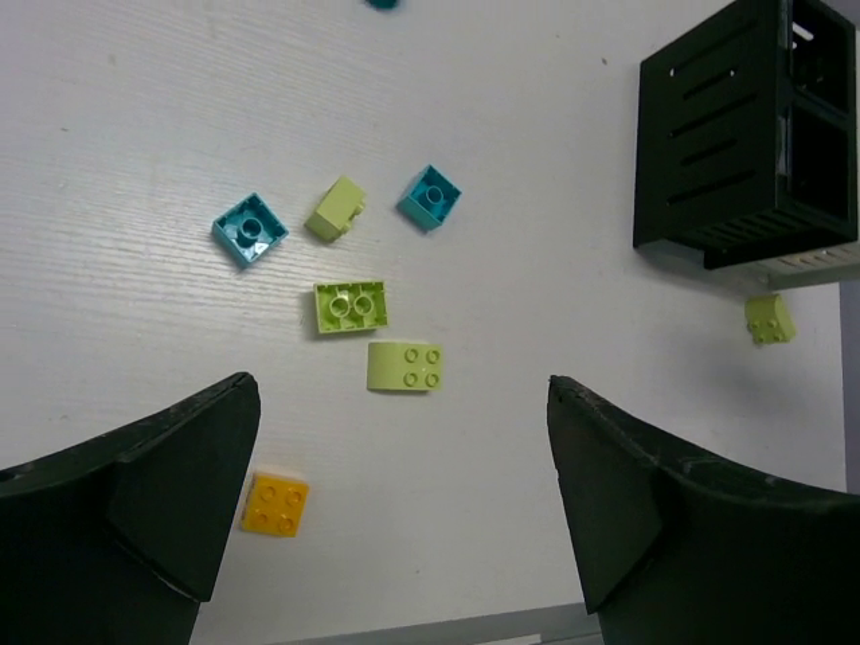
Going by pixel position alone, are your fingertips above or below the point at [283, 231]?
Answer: Below.
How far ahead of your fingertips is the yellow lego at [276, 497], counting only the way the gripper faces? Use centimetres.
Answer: 4 centimetres.
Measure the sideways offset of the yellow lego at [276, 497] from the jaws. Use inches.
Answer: Left: 3 inches.
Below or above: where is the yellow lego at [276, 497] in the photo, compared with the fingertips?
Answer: Below.
